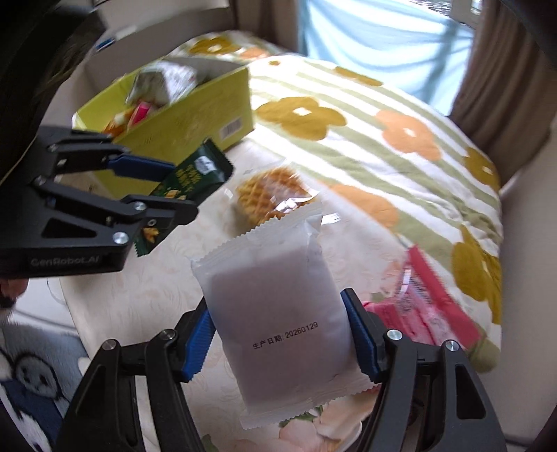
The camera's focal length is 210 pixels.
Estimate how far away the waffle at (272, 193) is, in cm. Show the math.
Real size ≈ 7.8 cm
Opposite edges: (242, 209), (300, 179)
Size in pixels = √((300 - 242)² + (209 - 179)²) = 65 px
Depth = focal length · real size / size in pixels = 210 · 7.8 / 65 = 25.2 cm
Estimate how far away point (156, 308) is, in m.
0.203
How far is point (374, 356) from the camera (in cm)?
6.7
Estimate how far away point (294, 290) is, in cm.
9.1
